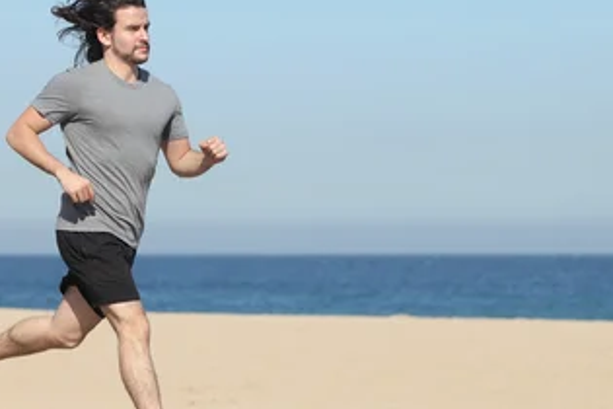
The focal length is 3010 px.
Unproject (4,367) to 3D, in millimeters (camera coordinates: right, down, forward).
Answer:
(-2940, 1584, 29436)

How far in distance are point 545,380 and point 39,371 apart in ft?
16.3

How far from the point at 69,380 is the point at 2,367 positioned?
98.3 inches

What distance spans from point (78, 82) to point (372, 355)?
21.6 metres

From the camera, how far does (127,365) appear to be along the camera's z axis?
11358mm

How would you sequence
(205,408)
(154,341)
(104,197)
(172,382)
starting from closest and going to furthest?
(104,197)
(205,408)
(172,382)
(154,341)

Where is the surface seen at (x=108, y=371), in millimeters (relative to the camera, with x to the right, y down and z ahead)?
(-1900, 1593, 28891)

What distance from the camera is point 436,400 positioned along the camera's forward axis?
23936 mm

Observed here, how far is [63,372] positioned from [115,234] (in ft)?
57.0

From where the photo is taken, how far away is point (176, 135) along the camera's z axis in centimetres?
1176

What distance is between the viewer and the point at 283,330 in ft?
134

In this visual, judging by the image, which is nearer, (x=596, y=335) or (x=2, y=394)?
(x=2, y=394)

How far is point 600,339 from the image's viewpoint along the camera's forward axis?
3833 cm

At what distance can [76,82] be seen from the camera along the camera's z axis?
37.6 ft

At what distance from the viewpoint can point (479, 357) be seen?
32.7m

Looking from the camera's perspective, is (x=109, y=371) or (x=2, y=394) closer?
(x=2, y=394)

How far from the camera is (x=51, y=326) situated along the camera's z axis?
38.5ft

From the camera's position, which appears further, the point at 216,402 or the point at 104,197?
the point at 216,402

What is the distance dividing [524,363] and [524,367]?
2.94 feet

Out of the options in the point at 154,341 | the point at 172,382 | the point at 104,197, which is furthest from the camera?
the point at 154,341

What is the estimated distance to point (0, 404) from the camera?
2291cm

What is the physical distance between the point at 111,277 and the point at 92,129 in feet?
1.87

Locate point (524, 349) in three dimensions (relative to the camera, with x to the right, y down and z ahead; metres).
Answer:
(2.53, 1.68, 34.88)
